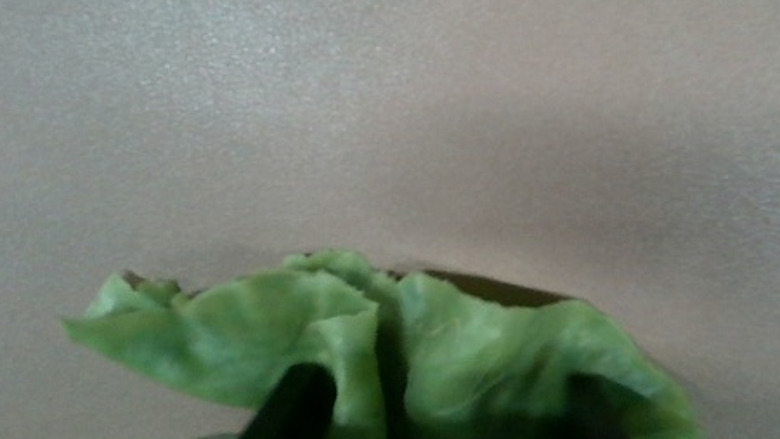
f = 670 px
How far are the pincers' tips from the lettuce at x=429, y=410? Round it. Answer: 4 cm
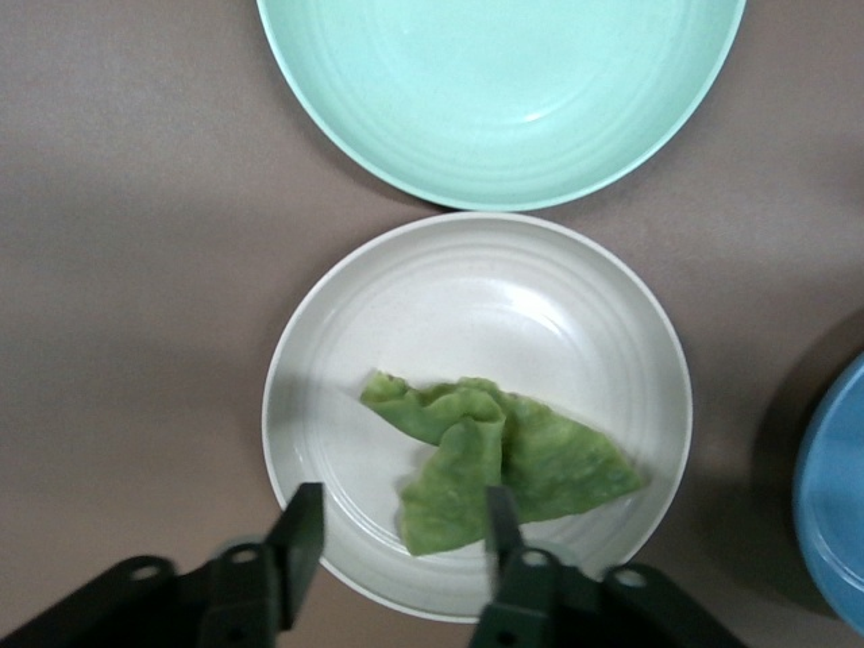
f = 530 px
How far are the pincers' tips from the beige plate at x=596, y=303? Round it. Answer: 13 cm
